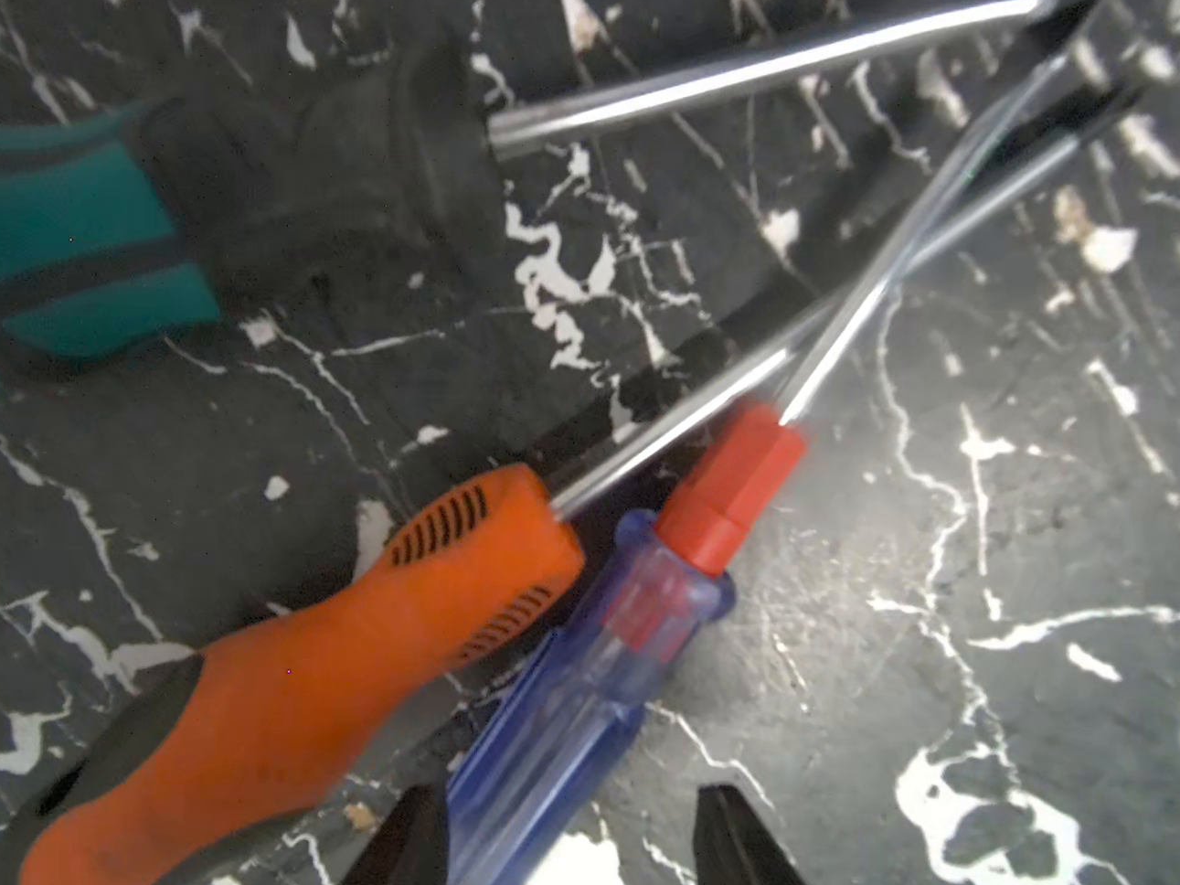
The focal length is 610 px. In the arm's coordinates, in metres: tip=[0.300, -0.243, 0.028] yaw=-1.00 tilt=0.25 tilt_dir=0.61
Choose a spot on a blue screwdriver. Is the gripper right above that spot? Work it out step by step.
Blue screwdriver: at (574, 687)
Where the gripper would land: (576, 814)
Gap right in the picture ≈ -0.001 m
Gap up in the picture ≈ 0.021 m
Picture right, in the arm's axes = (cos(yaw), sin(yaw)) = (cos(-1.00), sin(-1.00)) = (0.540, -0.841)
Picture up, in the arm's axes = (-sin(yaw), cos(yaw)) = (0.841, 0.540)
Move = gap right * picture right + gap up * picture up = -0.001 * (0.540, -0.841) + 0.021 * (0.841, 0.540) = (0.017, 0.012) m
New position = tip + move = (0.300, -0.243) + (0.017, 0.012) = (0.317, -0.231) m
Distance to move = sqrt(0.017^2 + 0.012^2) = 0.021 m
Lined up (within 0.02 m)? 0.021 >= 0.02, so no
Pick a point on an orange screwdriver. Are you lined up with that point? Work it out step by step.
Orange screwdriver: at (286, 705)
Where the gripper would land: (576, 814)
Gap right in the picture ≈ -0.041 m
Gap up in the picture ≈ 0.021 m
Picture right, in the arm's axes = (cos(yaw), sin(yaw)) = (cos(-1.00), sin(-1.00)) = (0.540, -0.841)
Picture up, in the arm's axes = (-sin(yaw), cos(yaw)) = (0.841, 0.540)
Move = gap right * picture right + gap up * picture up = -0.041 * (0.540, -0.841) + 0.021 * (0.841, 0.540) = (-0.004, 0.046) m
New position = tip + move = (0.300, -0.243) + (-0.004, 0.046) = (0.296, -0.197) m
Distance to move = sqrt((-0.004)^2 + 0.046^2) = 0.046 m
Lined up (within 0.02 m)? 0.046 >= 0.02, so no
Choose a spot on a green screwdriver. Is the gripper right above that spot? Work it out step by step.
Green screwdriver: at (3, 260)
Where the gripper would land: (576, 814)
Gap right in the picture ≈ -0.065 m
Gap up in the picture ≈ 0.078 m
Picture right, in the arm's axes = (cos(yaw), sin(yaw)) = (cos(-1.00), sin(-1.00)) = (0.540, -0.841)
Picture up, in the arm's axes = (-sin(yaw), cos(yaw)) = (0.841, 0.540)
Move = gap right * picture right + gap up * picture up = -0.065 * (0.540, -0.841) + 0.078 * (0.841, 0.540) = (0.030, 0.097) m
New position = tip + move = (0.300, -0.243) + (0.030, 0.097) = (0.330, -0.146) m
Distance to move = sqrt(0.030^2 + 0.097^2) = 0.102 m
Lined up (within 0.02 m)? 0.102 >= 0.02, so no
